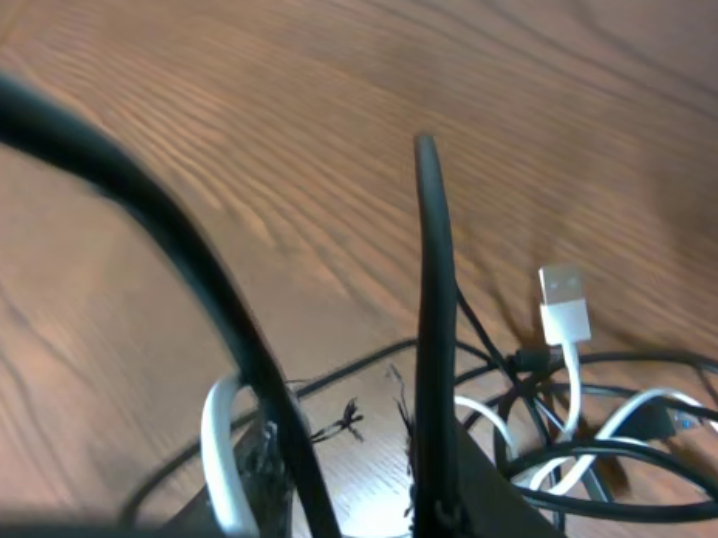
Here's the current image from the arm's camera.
Between the spot at 220,169 and the spot at 630,495, the one closer to the camera is the spot at 630,495.
From the viewpoint of this photo, the spot at 129,413 is 391mm away.
The camera's distance to the spot at 76,98 is greater than its distance to the spot at 239,102 by 92mm.
